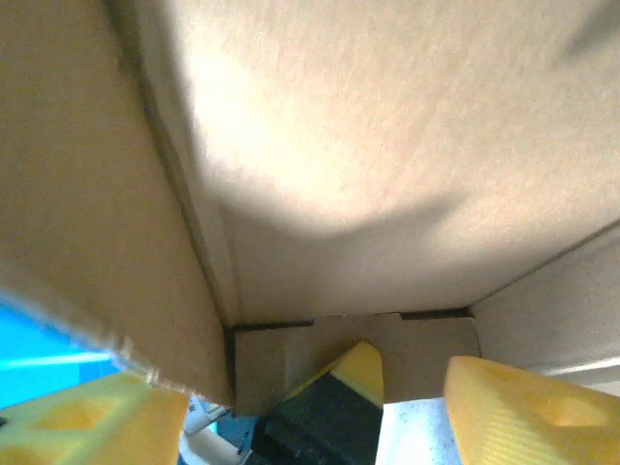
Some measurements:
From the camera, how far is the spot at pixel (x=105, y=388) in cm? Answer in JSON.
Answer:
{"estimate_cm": 7.4}
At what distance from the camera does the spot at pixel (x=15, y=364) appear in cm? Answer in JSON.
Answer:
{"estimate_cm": 56.9}
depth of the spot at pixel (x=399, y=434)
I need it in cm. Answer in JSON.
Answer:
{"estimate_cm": 40.1}
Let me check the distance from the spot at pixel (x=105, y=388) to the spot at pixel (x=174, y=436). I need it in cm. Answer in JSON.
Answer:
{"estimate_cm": 2.2}
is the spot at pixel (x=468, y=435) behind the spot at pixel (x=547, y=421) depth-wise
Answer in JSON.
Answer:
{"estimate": true}
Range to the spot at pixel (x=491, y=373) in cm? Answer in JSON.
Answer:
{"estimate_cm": 7.9}
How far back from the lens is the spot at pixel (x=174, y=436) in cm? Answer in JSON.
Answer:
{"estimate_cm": 8.6}
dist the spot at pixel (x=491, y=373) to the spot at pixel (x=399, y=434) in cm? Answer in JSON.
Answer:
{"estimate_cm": 37.4}
